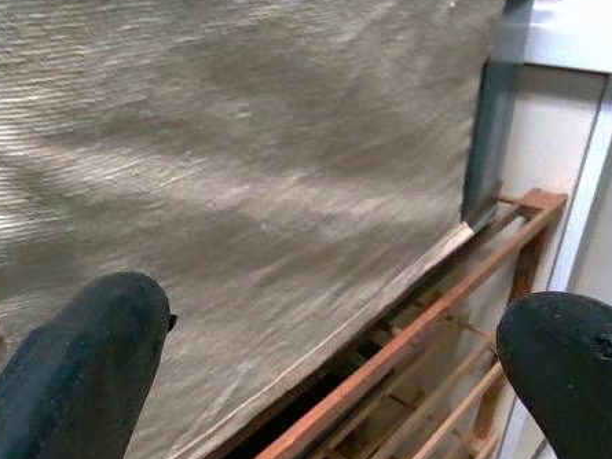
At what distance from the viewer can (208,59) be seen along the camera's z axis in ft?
0.645

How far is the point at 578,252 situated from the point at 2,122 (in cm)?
57.2

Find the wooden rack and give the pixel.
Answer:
(376, 415)

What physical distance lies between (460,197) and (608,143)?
21.6cm

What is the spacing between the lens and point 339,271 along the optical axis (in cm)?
30.3

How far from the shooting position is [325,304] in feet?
0.990

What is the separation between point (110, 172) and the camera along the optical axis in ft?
0.596

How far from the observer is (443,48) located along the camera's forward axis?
0.311m

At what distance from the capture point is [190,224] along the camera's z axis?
0.213m

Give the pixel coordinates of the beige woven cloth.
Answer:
(238, 143)

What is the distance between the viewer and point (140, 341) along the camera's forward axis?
3.46 inches

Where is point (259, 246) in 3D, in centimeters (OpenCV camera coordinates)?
(-2.1, 0.8, 24.6)

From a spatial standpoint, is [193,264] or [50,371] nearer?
[50,371]

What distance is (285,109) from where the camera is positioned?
0.233m

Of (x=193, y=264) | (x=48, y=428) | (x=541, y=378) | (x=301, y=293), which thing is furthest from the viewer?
(x=301, y=293)

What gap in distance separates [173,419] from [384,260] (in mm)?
161

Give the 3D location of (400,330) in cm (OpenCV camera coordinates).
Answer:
(6.6, 7.1, 38.7)

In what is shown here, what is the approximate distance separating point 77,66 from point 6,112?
0.025 metres

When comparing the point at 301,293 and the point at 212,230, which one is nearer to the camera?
the point at 212,230
